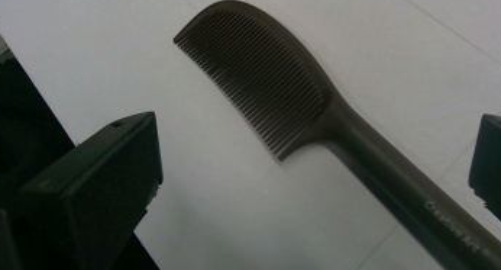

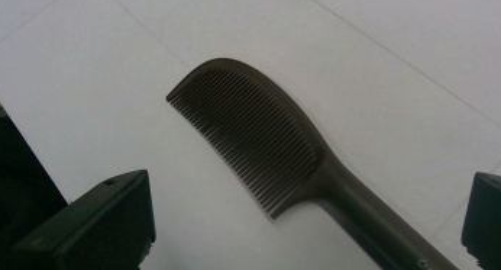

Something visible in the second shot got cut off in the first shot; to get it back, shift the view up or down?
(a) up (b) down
a
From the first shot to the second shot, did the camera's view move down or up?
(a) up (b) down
a
